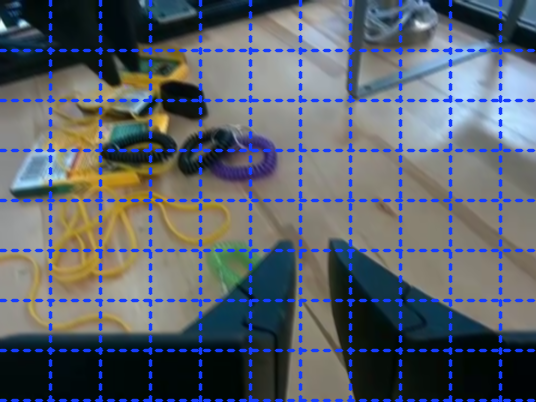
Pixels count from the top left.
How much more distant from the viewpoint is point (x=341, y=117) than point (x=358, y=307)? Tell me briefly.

Close to 243 mm.

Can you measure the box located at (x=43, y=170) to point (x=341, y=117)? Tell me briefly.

I get 249 mm.

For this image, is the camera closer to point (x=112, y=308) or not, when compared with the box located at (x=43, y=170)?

Yes

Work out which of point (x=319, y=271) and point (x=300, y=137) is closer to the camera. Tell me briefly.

That would be point (x=319, y=271).

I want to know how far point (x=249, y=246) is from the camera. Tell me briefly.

Approximately 235 mm.

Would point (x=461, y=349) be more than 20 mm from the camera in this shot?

Yes

